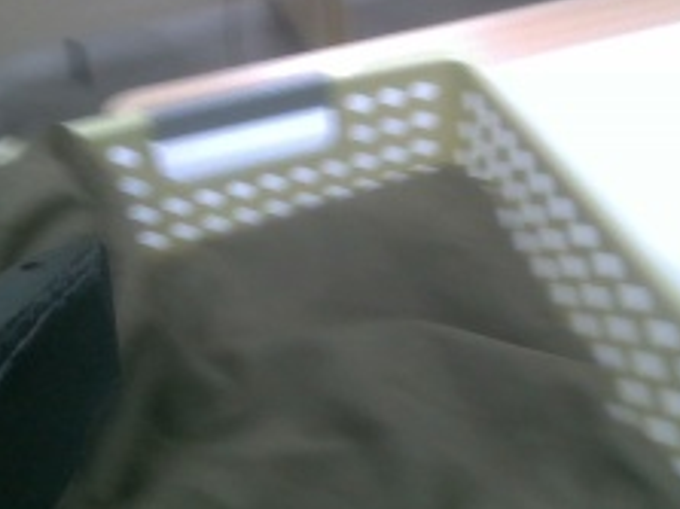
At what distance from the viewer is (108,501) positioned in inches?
8.84

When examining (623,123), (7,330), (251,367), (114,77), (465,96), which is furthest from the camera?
(114,77)

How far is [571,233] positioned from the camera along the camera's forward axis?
0.237 metres

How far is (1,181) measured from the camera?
23.4 centimetres

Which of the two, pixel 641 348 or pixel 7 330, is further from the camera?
pixel 641 348

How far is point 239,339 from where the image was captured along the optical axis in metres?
0.270

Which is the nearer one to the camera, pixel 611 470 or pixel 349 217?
pixel 611 470

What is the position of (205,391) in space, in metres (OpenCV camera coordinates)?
(-0.051, 0.052, 0.254)

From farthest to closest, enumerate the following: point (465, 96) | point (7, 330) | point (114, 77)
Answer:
point (114, 77) > point (465, 96) > point (7, 330)

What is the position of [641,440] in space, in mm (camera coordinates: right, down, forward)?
(99, 61, 217)

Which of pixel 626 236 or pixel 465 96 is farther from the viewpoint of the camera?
pixel 465 96

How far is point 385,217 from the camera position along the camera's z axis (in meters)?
0.302

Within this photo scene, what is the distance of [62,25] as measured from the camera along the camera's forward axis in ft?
4.318

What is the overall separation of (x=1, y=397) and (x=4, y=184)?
18.8 cm

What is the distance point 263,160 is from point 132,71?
1556 mm

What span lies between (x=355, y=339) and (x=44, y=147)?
5.35 inches

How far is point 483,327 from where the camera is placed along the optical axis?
10.04 inches

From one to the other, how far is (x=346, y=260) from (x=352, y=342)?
48mm

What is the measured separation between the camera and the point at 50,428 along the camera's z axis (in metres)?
0.078

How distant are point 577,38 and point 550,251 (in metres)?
0.302

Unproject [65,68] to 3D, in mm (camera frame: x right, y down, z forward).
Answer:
(-729, -495, 1738)

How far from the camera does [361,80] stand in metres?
0.288

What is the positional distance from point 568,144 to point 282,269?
188 millimetres
